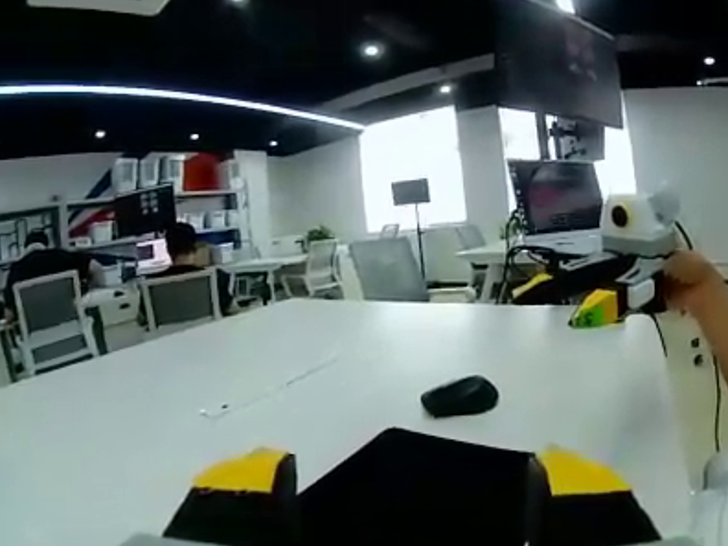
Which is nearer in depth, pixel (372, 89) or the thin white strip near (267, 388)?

thin white strip near (267, 388)

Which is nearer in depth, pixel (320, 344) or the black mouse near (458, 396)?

black mouse near (458, 396)

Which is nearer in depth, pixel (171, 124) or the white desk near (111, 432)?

white desk near (111, 432)

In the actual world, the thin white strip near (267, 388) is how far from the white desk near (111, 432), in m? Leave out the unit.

0.270

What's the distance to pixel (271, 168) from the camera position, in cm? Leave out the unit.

681.5

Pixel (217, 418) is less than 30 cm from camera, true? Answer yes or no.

no

